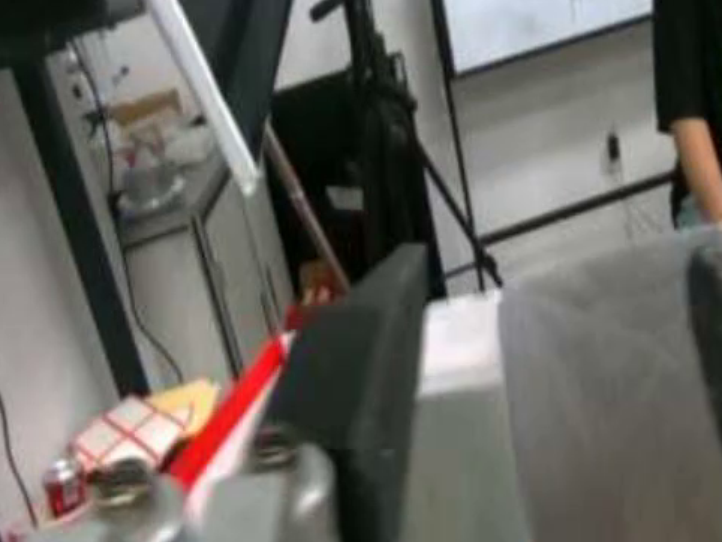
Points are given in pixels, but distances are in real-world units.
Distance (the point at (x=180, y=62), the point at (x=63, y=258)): 0.41 meters
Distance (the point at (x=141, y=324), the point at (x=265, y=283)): 0.73 meters
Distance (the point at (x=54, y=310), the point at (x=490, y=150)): 1.79 meters
